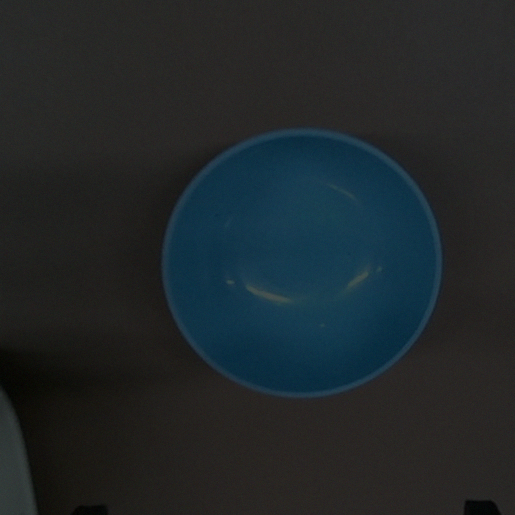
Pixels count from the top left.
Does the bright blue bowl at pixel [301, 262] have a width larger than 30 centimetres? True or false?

False

